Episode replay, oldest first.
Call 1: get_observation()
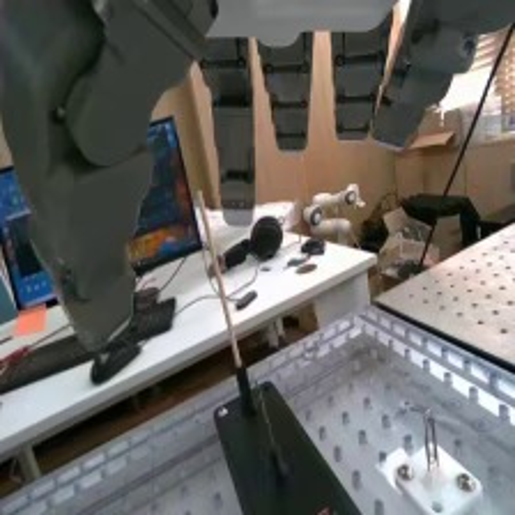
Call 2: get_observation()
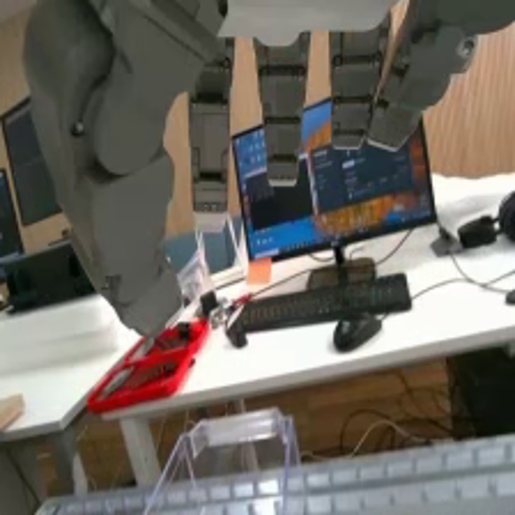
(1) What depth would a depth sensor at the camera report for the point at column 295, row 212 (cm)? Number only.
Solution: 96.1
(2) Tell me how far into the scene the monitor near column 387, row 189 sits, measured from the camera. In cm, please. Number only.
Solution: 87.3
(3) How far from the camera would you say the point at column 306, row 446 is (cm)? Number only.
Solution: 157.8
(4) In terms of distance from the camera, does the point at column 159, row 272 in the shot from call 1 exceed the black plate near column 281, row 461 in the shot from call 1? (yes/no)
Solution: yes
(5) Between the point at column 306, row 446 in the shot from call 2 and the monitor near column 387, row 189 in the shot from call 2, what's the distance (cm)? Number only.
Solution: 112.1
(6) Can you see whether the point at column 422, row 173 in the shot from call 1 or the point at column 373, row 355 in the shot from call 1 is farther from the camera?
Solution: point at column 422, row 173 in the shot from call 1
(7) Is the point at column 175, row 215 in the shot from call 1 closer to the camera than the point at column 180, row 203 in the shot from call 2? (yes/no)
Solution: yes
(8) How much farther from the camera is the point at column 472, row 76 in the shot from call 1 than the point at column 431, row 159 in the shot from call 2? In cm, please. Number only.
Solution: 37.5
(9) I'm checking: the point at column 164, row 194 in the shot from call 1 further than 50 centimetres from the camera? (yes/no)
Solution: yes
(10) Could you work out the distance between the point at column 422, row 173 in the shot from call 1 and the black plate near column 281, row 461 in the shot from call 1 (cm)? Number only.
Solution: 321.0
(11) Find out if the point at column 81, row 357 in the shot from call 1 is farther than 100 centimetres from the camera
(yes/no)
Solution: no
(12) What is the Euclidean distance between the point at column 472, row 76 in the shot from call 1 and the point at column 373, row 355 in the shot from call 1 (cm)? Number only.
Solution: 303.1
